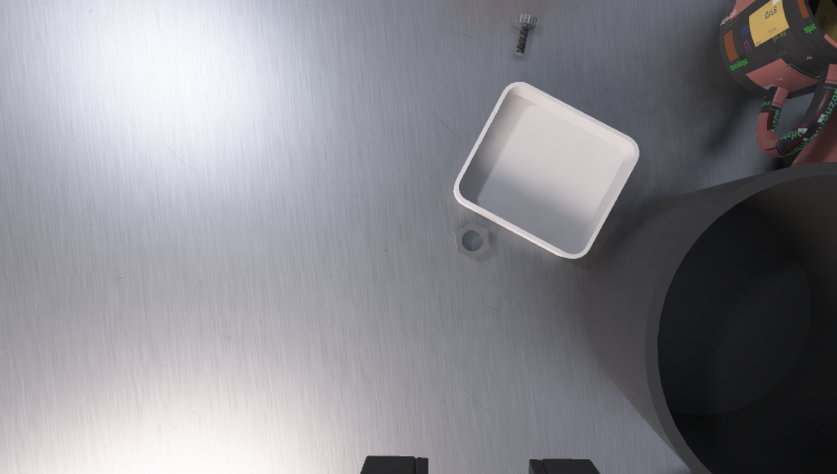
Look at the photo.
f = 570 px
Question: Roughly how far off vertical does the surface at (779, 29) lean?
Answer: Roughly 1°.

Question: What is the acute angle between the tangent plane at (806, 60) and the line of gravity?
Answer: Roughly 0°.

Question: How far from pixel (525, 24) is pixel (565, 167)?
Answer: Roughly 9cm.

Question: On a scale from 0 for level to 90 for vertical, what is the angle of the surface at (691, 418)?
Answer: Roughly 85°.

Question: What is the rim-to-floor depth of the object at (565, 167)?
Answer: Roughly 2cm.

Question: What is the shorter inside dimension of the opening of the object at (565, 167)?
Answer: Roughly 7cm.

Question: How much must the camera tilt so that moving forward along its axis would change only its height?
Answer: Roughly 2°.

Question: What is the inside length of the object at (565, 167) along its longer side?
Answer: Roughly 8cm.

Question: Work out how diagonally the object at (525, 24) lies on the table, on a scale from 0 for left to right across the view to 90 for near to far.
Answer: Roughly 79°.

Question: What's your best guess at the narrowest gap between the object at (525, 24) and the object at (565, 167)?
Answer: Roughly 2cm.

